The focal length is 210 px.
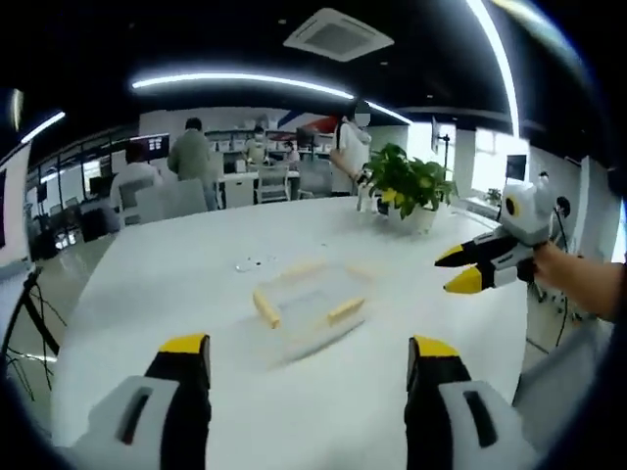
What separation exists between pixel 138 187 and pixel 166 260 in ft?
5.264

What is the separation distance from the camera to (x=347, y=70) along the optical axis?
285.4 centimetres

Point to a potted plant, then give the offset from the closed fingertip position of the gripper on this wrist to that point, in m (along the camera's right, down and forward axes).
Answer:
(407, 190), offset (0.342, -0.234, 0.520)

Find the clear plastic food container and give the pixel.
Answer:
(307, 303)

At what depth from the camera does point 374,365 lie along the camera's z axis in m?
0.240

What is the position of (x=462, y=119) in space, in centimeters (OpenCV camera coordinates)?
(404.5, -324.8, 355.2)

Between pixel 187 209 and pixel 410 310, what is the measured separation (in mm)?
1299

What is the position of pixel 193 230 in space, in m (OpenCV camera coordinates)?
(-0.435, -0.048, 0.690)

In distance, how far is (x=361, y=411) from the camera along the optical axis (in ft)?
0.575

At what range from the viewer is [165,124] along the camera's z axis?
3630mm

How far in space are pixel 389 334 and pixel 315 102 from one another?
244.69 inches

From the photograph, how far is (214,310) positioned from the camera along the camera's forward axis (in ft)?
1.064

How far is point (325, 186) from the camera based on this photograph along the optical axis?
2.435 metres

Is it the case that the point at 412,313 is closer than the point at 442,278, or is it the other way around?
the point at 412,313

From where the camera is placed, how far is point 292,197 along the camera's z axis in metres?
3.274

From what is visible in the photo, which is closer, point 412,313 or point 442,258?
point 442,258

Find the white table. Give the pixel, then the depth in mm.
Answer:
(196, 294), 359 mm

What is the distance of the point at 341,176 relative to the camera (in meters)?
1.657

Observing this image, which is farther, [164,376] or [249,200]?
[249,200]

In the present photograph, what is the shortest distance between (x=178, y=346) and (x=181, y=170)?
2.496 meters
